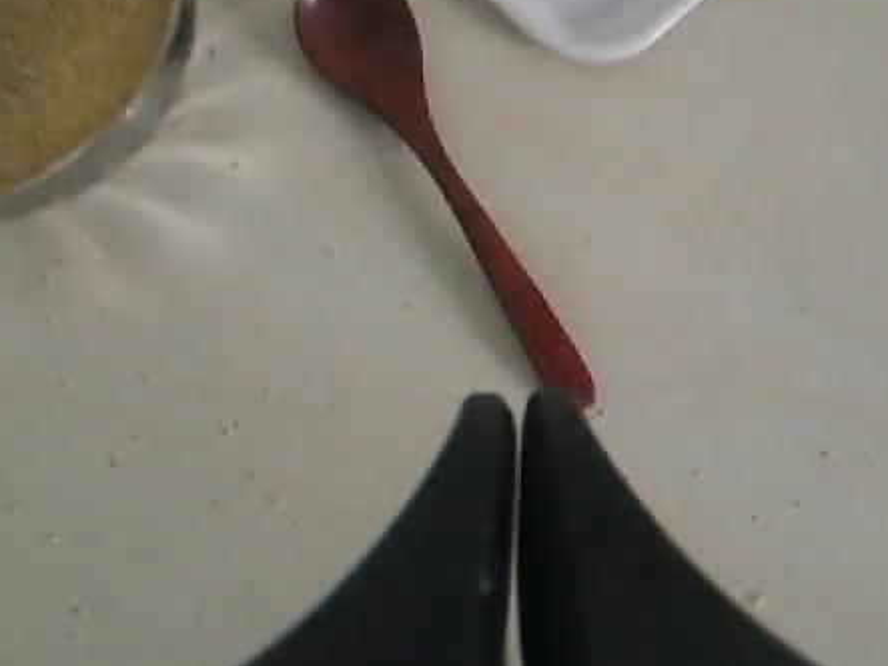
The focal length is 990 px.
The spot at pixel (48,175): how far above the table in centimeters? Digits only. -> 4.8
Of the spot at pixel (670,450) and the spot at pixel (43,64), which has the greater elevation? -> spot at pixel (43,64)
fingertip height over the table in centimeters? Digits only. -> 20.6
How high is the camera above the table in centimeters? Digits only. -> 33.0
